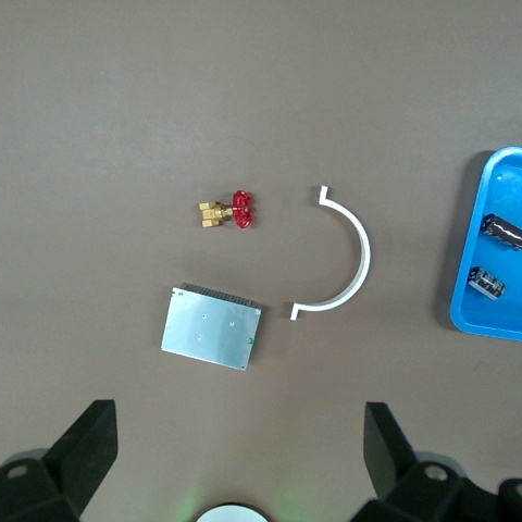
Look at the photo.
In a straight line, how far is the metal box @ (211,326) from the fingertips? A rough figure will do.
=> Roughly 45 cm
